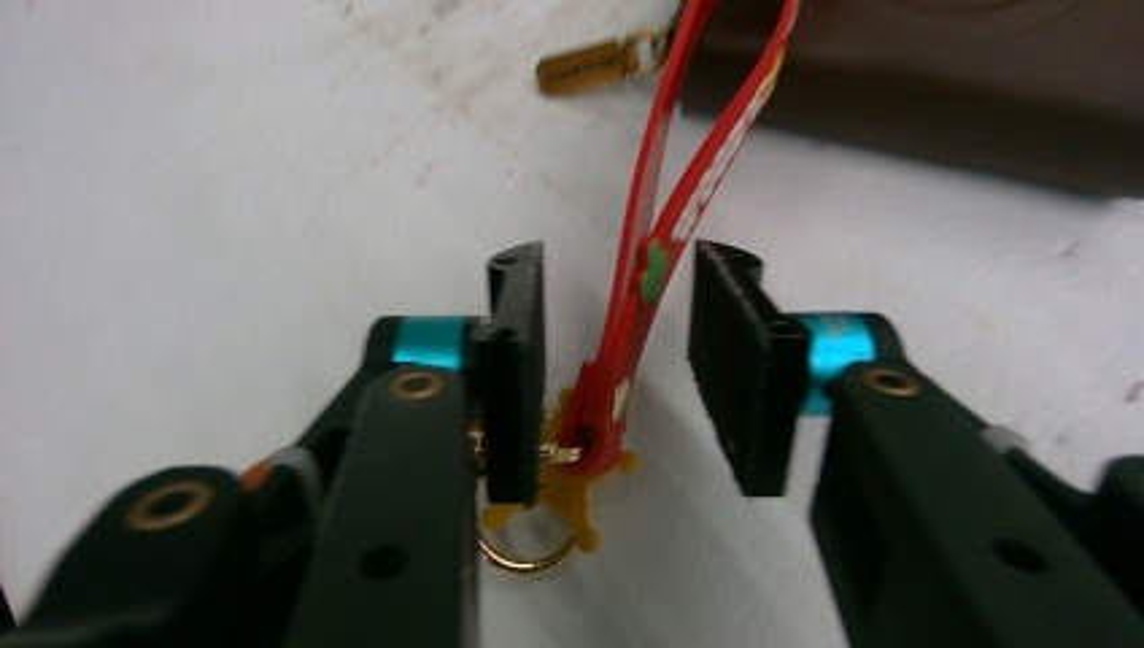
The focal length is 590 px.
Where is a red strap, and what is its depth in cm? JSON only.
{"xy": [648, 249], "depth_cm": 9.7}
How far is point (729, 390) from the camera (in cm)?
8.7
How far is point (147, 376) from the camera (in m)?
0.133
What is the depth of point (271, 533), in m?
0.060
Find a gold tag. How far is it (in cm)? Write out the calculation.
Position in the image: (586, 68)
Edges: (537, 79), (624, 59)
Span in the image = sqrt((624 - 537)**2 + (79 - 59)**2) = 89 px
Actual span ~ 2.2 cm
Distance from the camera = focal length * actual span / span in the image = 590 * 2.2 / 89 = 14.6 cm
